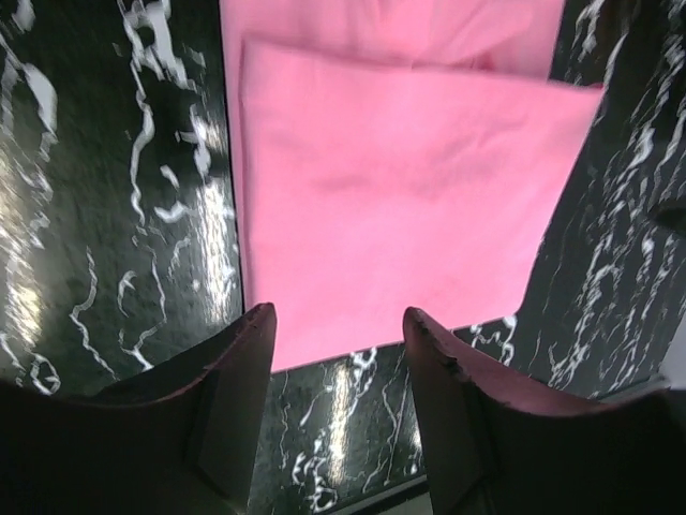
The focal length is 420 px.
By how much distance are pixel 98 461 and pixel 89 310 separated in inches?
8.54

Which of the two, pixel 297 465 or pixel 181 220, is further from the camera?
pixel 297 465

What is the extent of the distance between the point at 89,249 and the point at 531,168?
1.001 ft

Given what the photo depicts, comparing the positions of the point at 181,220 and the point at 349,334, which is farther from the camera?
the point at 349,334

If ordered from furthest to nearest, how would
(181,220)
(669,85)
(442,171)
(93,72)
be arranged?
(669,85)
(442,171)
(181,220)
(93,72)

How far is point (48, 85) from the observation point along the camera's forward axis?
0.19m

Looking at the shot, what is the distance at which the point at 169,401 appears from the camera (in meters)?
0.06

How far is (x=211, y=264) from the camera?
0.844 feet

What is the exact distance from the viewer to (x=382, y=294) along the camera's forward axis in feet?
1.00

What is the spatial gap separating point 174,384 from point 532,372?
49.0 cm

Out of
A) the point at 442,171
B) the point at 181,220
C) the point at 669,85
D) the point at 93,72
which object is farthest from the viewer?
the point at 669,85

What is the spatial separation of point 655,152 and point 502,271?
0.24 metres

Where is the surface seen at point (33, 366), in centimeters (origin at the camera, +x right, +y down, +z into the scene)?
(-17.5, 5.9, 23.2)

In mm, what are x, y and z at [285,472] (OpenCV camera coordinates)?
(-51, 182, 359)

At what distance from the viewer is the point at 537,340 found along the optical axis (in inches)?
18.25

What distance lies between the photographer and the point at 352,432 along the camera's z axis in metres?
0.38

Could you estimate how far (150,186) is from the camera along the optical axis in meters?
0.23

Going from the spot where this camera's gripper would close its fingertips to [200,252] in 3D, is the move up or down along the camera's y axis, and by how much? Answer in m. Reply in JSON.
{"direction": "up", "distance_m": 0.025}

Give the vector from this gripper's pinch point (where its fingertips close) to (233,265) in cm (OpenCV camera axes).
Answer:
(-6.8, -1.7, 11.5)

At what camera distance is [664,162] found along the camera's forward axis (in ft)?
1.45

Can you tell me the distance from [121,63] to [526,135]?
0.27 m

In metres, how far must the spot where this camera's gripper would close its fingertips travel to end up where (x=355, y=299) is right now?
0.15

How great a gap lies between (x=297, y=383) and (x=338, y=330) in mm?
61

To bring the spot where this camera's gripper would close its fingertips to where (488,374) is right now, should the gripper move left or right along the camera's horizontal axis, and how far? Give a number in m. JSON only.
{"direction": "right", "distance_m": 0.032}

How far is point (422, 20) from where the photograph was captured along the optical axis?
0.789 ft

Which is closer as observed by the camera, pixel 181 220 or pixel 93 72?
pixel 93 72

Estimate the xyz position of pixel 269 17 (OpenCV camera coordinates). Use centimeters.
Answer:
(-3.8, -12.5, 21.2)
